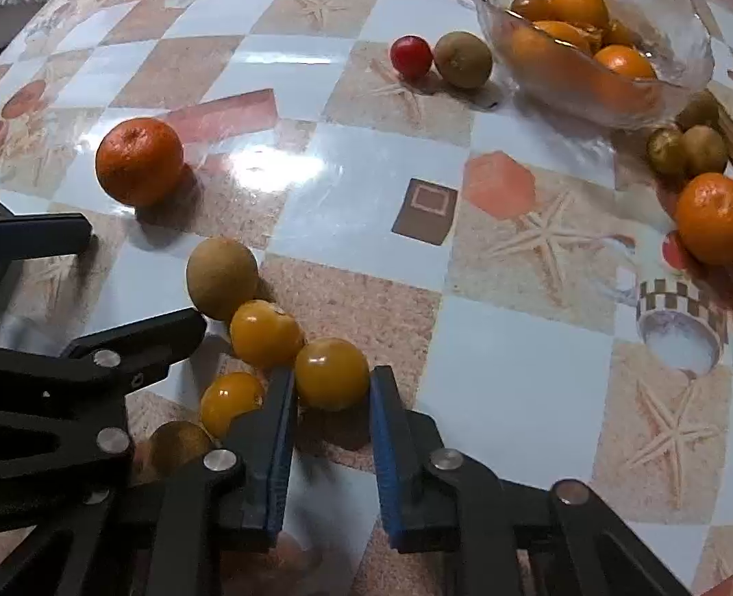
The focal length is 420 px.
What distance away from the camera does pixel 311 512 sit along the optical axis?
0.12 m

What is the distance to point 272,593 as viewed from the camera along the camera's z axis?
11.0 centimetres

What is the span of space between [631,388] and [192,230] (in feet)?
0.58

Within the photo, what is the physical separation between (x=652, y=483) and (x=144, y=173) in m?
0.22

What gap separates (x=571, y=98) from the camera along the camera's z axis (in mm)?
141

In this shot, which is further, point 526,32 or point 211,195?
point 211,195

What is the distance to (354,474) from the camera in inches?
4.85

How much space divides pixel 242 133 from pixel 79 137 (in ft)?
0.35

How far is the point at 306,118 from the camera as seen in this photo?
0.17 metres

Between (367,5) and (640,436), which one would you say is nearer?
(640,436)

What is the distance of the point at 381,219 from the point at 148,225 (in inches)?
3.83

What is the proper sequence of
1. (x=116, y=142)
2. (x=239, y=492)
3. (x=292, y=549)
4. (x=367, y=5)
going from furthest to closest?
(x=367, y=5) > (x=116, y=142) > (x=292, y=549) > (x=239, y=492)

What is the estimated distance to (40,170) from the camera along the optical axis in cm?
17.8

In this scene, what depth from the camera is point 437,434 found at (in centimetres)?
9.2

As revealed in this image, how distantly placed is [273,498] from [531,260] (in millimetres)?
116

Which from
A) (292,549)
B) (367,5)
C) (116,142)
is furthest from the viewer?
(367,5)

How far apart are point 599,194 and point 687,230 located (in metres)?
0.04

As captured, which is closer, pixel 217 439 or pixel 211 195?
pixel 217 439

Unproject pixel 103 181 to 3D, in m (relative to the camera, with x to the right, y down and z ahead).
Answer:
(-0.106, -0.046, 0.142)

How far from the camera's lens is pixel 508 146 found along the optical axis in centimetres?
16.0

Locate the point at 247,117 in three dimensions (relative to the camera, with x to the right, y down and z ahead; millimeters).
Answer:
(-53, -82, 174)

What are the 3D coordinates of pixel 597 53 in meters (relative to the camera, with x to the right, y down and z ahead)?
(0.108, -0.108, 0.147)

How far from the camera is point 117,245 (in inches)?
6.15
